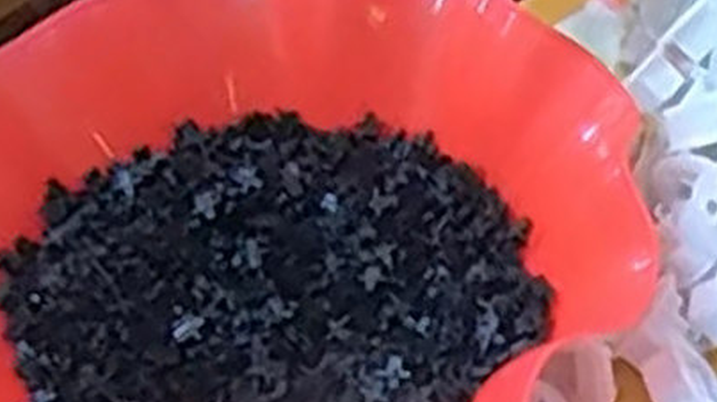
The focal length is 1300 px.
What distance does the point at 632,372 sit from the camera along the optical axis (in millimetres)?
383

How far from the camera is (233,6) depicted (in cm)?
44.2

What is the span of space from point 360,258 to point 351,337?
2.9 cm

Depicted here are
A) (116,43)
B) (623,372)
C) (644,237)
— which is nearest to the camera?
(644,237)

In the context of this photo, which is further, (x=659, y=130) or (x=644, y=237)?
(x=659, y=130)

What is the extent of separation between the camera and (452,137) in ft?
1.414

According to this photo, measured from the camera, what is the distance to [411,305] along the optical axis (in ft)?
1.330

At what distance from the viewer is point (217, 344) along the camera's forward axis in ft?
1.292

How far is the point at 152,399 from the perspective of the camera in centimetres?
38.5

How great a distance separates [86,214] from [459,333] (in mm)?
122

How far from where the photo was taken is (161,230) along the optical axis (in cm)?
41.0

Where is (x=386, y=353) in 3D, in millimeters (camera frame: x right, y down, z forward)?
(9, 46, 392)

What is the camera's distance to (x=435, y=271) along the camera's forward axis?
41.1cm

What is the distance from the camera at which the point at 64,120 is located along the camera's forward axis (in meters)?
0.422

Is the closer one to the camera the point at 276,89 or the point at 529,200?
the point at 529,200

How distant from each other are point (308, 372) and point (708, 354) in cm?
12.2

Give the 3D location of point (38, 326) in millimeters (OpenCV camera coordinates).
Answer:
(-92, 37, 392)

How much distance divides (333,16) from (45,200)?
0.361 feet

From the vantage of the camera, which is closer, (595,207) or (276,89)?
(595,207)

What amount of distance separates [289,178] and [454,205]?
0.178ft

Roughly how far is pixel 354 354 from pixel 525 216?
0.070 m

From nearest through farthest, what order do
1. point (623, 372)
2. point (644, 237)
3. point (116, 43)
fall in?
1. point (644, 237)
2. point (623, 372)
3. point (116, 43)

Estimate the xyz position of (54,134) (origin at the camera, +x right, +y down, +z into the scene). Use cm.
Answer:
(-9.3, -2.0, 42.1)
